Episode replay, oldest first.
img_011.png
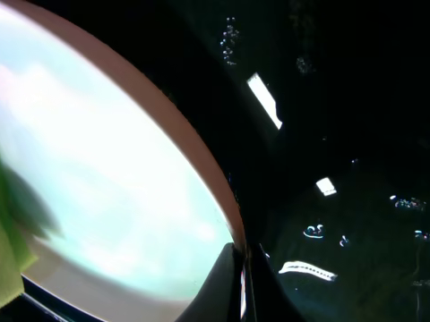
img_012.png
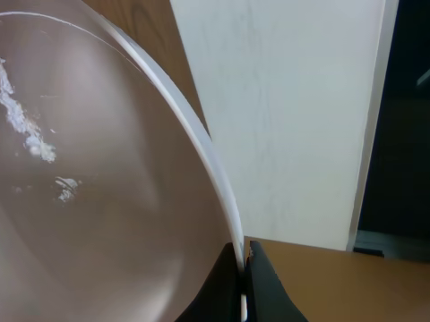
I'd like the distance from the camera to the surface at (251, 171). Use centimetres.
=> 75 centimeters
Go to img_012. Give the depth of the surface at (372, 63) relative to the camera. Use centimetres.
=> 47 centimeters
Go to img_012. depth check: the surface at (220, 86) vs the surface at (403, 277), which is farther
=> the surface at (403, 277)
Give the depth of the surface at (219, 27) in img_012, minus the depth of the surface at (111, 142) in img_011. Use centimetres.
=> 39 centimeters
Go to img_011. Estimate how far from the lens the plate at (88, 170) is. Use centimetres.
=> 13 centimeters
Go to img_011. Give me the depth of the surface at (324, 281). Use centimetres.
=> 12 centimeters
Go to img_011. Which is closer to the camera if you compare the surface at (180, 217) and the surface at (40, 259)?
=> the surface at (180, 217)
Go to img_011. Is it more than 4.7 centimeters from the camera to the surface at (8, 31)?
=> yes
